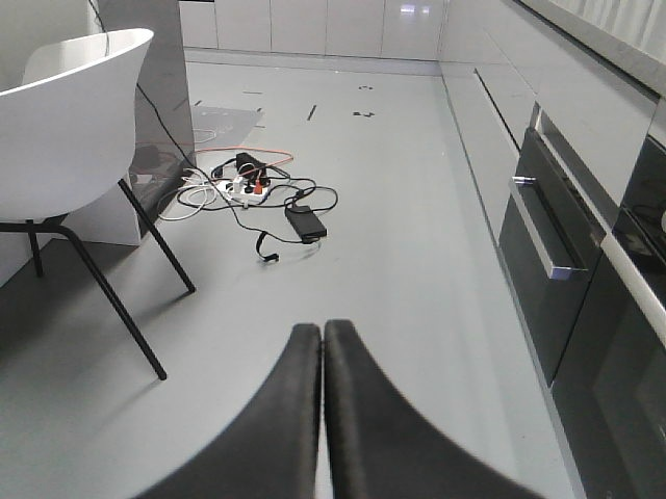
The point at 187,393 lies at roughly 1.26 metres from the camera.
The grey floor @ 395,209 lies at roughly 2.09 metres from the camera.
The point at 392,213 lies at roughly 2.06 metres from the camera.
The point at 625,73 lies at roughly 0.89 metres from the camera.
